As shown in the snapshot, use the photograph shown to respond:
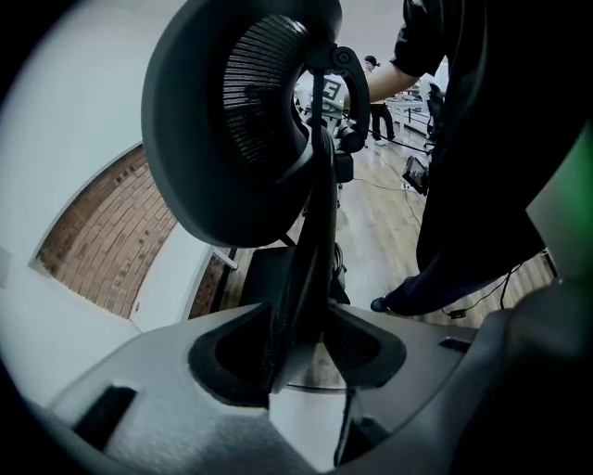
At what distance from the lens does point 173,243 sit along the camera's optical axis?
0.752m

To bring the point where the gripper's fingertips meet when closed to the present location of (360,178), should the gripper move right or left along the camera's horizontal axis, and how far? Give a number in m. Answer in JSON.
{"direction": "right", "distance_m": 0.800}

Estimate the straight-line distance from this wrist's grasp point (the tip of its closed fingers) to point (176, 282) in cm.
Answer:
72.7

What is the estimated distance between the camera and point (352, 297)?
35.94 inches

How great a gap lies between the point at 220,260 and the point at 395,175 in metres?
2.257

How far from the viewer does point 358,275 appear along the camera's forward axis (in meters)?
0.991

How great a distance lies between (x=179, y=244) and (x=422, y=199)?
213.5 cm

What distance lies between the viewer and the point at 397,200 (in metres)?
1.262

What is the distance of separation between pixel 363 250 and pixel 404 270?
0.352 metres

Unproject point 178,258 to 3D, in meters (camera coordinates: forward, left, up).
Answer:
(0.627, 0.660, -0.133)

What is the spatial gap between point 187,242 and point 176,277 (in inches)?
8.93

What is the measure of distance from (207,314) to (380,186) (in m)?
2.242

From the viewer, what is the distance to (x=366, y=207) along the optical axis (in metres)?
1.349

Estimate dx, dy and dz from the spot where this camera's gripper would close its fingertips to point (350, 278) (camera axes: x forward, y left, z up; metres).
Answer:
(0.885, -0.387, -0.283)

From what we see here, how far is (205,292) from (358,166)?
95.45 inches

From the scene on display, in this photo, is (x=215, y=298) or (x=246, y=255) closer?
(x=215, y=298)

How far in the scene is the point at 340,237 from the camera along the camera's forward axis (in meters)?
1.247

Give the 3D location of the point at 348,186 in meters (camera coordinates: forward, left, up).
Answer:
(1.635, -0.627, 0.600)

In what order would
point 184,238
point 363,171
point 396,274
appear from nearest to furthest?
point 184,238
point 396,274
point 363,171

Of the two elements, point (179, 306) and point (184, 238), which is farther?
point (184, 238)

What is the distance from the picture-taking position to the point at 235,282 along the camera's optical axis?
4.342 feet

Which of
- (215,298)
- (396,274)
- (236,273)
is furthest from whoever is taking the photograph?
(236,273)

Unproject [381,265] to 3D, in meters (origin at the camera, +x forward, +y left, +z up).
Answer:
(0.969, -0.635, -0.242)

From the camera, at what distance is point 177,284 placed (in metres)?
0.505

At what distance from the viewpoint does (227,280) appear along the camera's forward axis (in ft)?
4.475

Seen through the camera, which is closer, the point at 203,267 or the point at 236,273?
the point at 203,267

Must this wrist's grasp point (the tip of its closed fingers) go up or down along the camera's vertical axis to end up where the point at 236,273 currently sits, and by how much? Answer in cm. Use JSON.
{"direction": "down", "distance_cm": 36.2}
